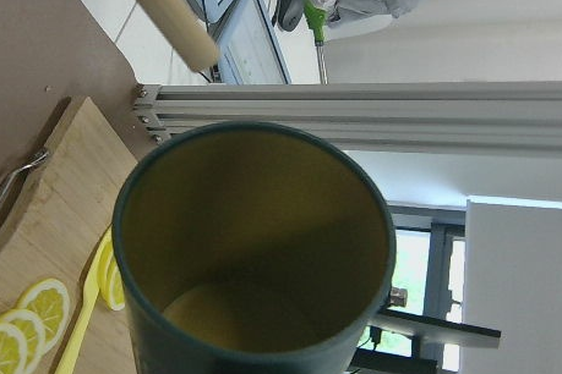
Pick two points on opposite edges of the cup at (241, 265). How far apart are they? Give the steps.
Real size ≈ 7.4 cm
Edges: (118, 265), (393, 265)
Apparent size = 393 − 118 = 275 px
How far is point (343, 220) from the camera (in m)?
0.180
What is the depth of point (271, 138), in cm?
18.4
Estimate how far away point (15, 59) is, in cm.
43.5
